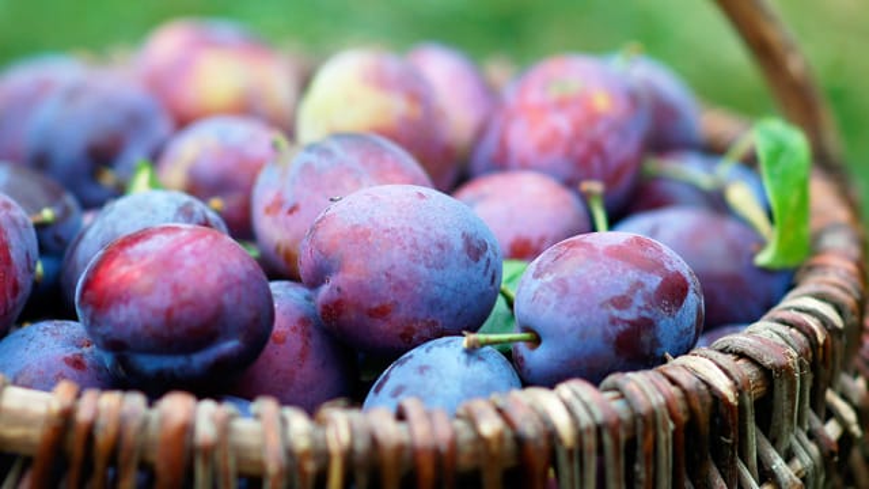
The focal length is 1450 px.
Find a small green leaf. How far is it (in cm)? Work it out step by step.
Position in the image: (785, 192)
Edges: (780, 120), (788, 266)
Size in the image = sqrt((788 - 780)^2 + (266 - 120)^2) = 146 px
Actual size ≈ 3.8 cm
Distance = focal length * actual size / size in the image = 1450 * 3.8 / 146 = 37.7 cm
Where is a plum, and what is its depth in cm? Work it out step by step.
Position in the image: (399, 266)
Edges: (299, 266), (500, 269)
Size in the image = sqrt((500 - 299)^2 + (269 - 266)^2) = 201 px
Actual size ≈ 4.2 cm
Distance = focal length * actual size / size in the image = 1450 * 4.2 / 201 = 30.3 cm
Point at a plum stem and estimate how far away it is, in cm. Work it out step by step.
Position in the image: (679, 174)
Edges: (642, 163), (720, 185)
Size in the image = sqrt((720 - 642)^2 + (185 - 163)^2) = 81 px
Actual size ≈ 2.4 cm
Distance = focal length * actual size / size in the image = 1450 * 2.4 / 81 = 43.0 cm
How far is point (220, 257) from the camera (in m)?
0.290
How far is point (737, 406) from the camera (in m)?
0.292
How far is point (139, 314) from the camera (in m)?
0.282
